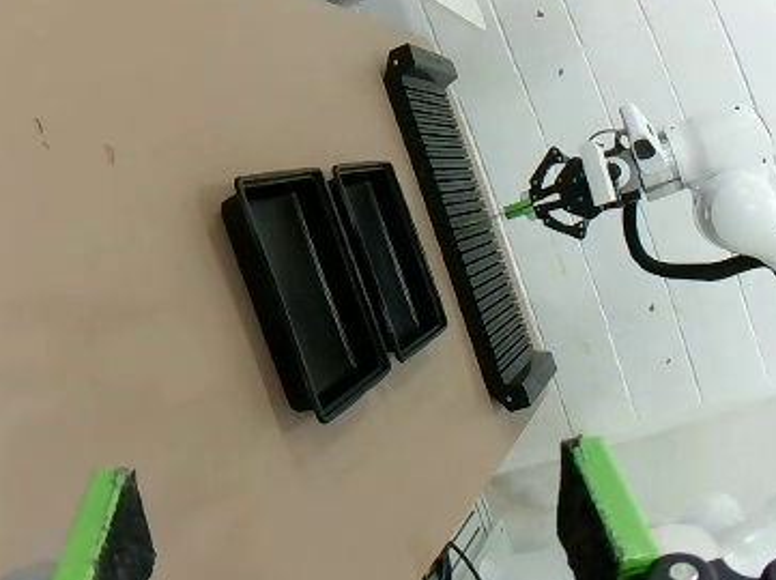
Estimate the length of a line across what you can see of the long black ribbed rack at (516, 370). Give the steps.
Actual size ≈ 48.1 cm
Opposite edges: (409, 46), (530, 405)
Size in pixels = √((530 − 409)² + (405 − 46)²) = 379 px
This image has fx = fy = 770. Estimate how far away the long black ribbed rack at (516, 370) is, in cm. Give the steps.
Depth = focal length × actual size ÷ size in pixels = 770 × 48.1 ÷ 379 = 97.7 cm
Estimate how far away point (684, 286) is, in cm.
197.2
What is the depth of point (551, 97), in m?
2.07
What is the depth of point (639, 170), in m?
0.91
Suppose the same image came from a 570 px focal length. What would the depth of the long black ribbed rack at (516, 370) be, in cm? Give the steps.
Depth = focal length × actual size ÷ size in pixels = 570 × 48.1 ÷ 379 = 72.3 cm
